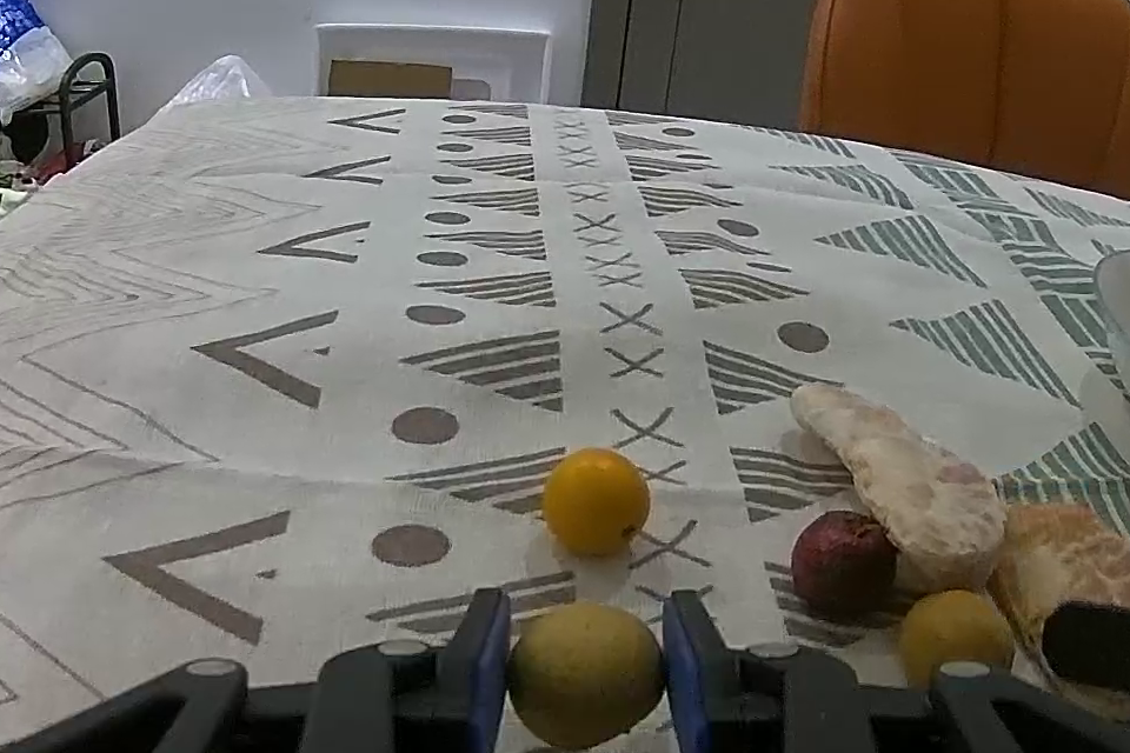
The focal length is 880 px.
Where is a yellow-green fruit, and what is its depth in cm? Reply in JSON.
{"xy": [583, 666], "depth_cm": 12.5}
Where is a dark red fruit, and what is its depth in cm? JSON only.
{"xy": [844, 560], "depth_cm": 19.2}
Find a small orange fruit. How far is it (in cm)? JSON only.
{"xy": [596, 501], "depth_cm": 20.1}
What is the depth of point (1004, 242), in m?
0.395
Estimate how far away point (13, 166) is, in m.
1.456
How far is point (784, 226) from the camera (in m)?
0.382
